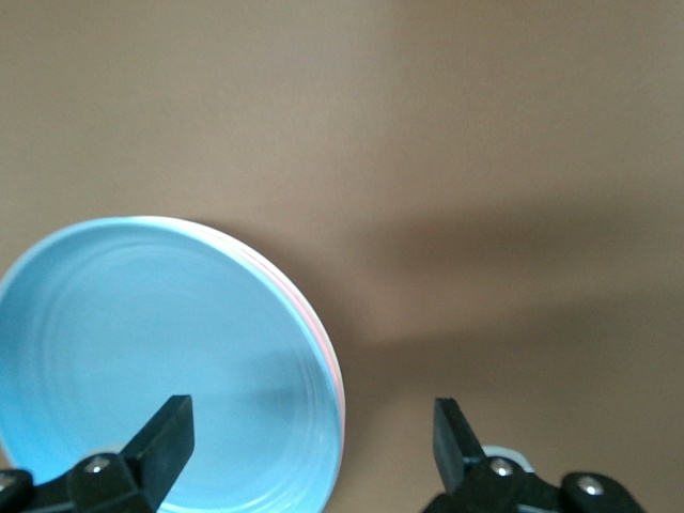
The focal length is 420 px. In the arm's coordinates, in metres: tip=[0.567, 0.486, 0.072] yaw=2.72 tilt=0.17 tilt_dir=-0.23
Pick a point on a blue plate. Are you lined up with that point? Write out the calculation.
Blue plate: pixel (129, 312)
Spot straight below the gripper: (345, 344)
Offset right in the image: about -0.121 m
Offset up in the image: about 0.020 m
Image right, in the arm's axes = (cos(yaw), sin(yaw)) = (cos(2.72), sin(2.72)) = (-0.912, 0.409)
Image up, in the arm's axes = (-sin(yaw), cos(yaw)) = (-0.409, -0.912)
Move = offset right * image right + offset up * image up = -0.121 * (-0.912, 0.409) + 0.020 * (-0.409, -0.912) = (0.102, -0.068) m
New position = tip + move = (0.567, 0.486) + (0.102, -0.068) = (0.669, 0.418) m
Distance to move = sqrt(0.102^2 + (-0.068)^2) = 0.123 m
Lined up (within 0.02 m)? 0.123 >= 0.02, so no
